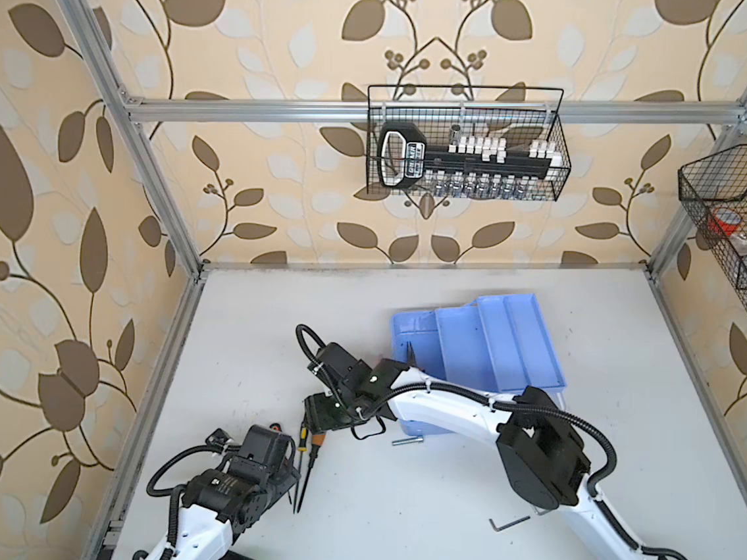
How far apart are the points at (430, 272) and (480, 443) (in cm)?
68.4
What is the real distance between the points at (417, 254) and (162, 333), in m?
0.648
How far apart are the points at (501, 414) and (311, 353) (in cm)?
30.2
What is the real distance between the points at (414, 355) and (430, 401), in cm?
40.8
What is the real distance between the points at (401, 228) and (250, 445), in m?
0.686
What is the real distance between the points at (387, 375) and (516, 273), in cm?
63.4
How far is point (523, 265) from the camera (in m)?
1.265
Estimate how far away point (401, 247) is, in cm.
122.7
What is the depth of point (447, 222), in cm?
116.2
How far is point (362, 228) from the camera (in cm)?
117.4
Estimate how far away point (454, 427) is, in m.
0.619
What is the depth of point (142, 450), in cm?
94.8
